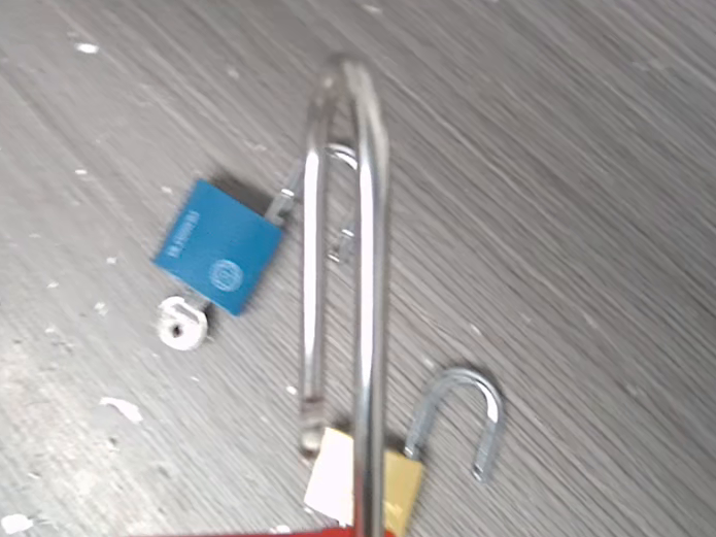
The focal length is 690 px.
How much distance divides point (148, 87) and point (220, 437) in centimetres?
13.0

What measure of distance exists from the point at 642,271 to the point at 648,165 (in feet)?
0.11

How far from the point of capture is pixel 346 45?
26.2cm

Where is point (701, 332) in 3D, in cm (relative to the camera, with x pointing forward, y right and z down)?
(25.0, 11.1, 2.0)

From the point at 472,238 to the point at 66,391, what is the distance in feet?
0.53

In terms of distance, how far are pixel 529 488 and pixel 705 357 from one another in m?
0.07

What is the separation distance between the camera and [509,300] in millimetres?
253

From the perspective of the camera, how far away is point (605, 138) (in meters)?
0.26

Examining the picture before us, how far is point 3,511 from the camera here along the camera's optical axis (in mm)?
254

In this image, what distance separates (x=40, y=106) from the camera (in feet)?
0.87

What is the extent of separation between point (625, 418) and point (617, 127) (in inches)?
3.69

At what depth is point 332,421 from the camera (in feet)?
0.83

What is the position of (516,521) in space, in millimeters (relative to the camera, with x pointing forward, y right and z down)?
(247, 52, 81)

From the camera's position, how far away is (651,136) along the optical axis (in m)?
0.26

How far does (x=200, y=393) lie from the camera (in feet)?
0.83

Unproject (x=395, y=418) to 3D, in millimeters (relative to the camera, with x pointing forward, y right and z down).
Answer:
(251, 11, 50)

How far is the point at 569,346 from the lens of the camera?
25.1 centimetres

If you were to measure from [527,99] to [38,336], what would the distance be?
0.663 ft
